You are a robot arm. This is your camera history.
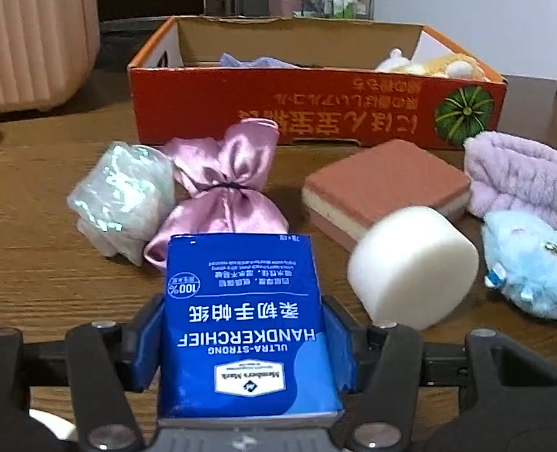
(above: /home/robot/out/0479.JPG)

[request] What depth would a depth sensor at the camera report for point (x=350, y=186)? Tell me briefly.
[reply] The depth at point (x=350, y=186) is 279 mm.
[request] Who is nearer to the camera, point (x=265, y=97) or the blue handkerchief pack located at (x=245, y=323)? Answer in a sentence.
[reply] Of the blue handkerchief pack located at (x=245, y=323) and point (x=265, y=97), the one nearer the lens is the blue handkerchief pack located at (x=245, y=323).
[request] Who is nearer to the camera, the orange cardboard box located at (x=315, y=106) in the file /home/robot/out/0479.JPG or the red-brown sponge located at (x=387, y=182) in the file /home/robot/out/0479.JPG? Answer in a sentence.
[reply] Comparing the orange cardboard box located at (x=315, y=106) in the file /home/robot/out/0479.JPG with the red-brown sponge located at (x=387, y=182) in the file /home/robot/out/0479.JPG, the nearer to the camera is the red-brown sponge.
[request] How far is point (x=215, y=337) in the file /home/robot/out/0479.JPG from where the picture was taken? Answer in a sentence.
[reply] From the lens, point (x=215, y=337) in the file /home/robot/out/0479.JPG is about 133 mm away.
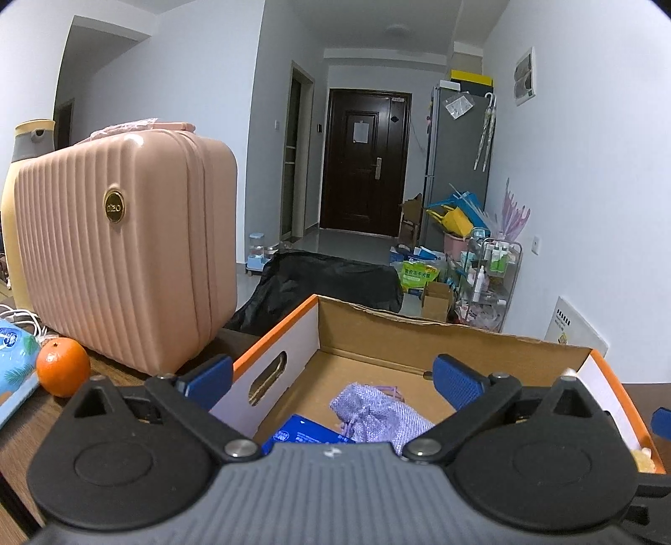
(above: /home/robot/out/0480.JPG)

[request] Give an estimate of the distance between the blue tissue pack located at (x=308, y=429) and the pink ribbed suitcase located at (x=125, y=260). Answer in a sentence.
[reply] The distance separating the blue tissue pack located at (x=308, y=429) and the pink ribbed suitcase located at (x=125, y=260) is roughly 198 mm.
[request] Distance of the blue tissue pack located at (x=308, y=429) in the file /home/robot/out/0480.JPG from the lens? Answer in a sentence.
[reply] The distance from the camera to the blue tissue pack located at (x=308, y=429) in the file /home/robot/out/0480.JPG is 211 mm.
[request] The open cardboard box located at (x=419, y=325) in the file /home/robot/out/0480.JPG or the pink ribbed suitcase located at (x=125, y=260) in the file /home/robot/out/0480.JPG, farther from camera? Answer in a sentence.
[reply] Out of the open cardboard box located at (x=419, y=325) in the file /home/robot/out/0480.JPG and the pink ribbed suitcase located at (x=125, y=260) in the file /home/robot/out/0480.JPG, the one further from the camera is the open cardboard box.
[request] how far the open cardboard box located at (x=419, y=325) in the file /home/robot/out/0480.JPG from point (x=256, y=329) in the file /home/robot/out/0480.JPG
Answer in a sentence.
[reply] Going straight from the open cardboard box located at (x=419, y=325) in the file /home/robot/out/0480.JPG to point (x=256, y=329) in the file /home/robot/out/0480.JPG covers 811 mm.
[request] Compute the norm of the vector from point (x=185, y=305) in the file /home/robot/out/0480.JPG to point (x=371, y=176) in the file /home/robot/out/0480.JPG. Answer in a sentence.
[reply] The distance separating point (x=185, y=305) in the file /home/robot/out/0480.JPG and point (x=371, y=176) in the file /home/robot/out/0480.JPG is roughly 4395 mm.
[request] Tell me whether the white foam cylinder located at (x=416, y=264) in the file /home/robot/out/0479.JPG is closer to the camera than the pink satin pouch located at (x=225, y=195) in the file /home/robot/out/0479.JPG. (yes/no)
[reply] Yes
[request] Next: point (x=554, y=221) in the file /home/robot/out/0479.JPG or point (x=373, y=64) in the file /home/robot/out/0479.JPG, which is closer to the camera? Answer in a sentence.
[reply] Checking point (x=554, y=221) in the file /home/robot/out/0479.JPG against point (x=373, y=64) in the file /home/robot/out/0479.JPG, the one with less depth is point (x=554, y=221) in the file /home/robot/out/0479.JPG.
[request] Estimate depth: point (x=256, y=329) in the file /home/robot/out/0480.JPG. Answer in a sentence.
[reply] From the lens, point (x=256, y=329) in the file /home/robot/out/0480.JPG is about 1035 mm away.
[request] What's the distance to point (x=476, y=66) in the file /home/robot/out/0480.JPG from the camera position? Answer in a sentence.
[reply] In camera coordinates, point (x=476, y=66) in the file /home/robot/out/0480.JPG has a depth of 2561 mm.
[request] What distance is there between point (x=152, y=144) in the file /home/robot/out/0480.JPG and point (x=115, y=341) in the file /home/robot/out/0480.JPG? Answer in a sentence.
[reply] The vector from point (x=152, y=144) in the file /home/robot/out/0480.JPG to point (x=115, y=341) in the file /home/robot/out/0480.JPG has a length of 193 mm.
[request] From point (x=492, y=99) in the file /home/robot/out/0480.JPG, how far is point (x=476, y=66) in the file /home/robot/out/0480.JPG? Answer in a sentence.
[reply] The segment joining point (x=492, y=99) in the file /home/robot/out/0480.JPG and point (x=476, y=66) in the file /home/robot/out/0480.JPG has a length of 869 mm.
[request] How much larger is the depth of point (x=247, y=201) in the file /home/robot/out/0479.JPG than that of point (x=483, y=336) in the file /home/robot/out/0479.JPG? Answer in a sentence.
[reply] The distance from the camera to point (x=247, y=201) in the file /home/robot/out/0479.JPG minus the distance to point (x=483, y=336) in the file /home/robot/out/0479.JPG comes out to 137 mm.
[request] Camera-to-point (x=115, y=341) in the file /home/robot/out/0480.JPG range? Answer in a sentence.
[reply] From the lens, point (x=115, y=341) in the file /home/robot/out/0480.JPG is about 254 mm away.
